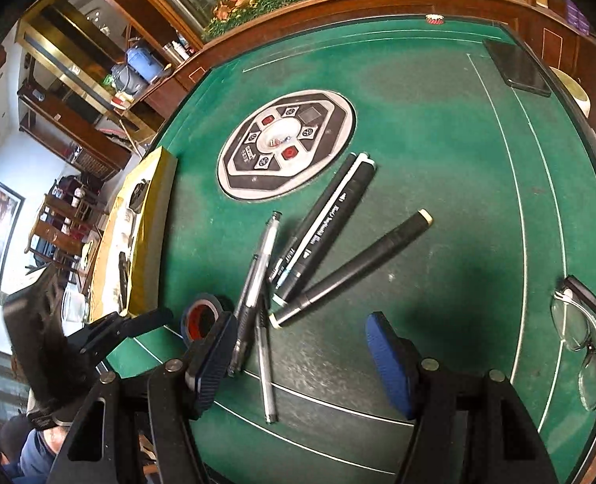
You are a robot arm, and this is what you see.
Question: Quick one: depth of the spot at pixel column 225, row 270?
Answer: 24.4 cm

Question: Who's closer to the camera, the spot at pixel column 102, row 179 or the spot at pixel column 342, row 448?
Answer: the spot at pixel column 342, row 448

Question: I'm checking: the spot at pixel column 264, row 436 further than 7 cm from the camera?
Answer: yes

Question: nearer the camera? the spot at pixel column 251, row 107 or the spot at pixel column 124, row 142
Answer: the spot at pixel column 251, row 107

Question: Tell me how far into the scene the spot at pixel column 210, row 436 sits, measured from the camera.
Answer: 17.6 cm

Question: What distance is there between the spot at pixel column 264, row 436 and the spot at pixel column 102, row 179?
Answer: 499.3 cm

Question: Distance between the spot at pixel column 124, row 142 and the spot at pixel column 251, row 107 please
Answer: 405.9 cm

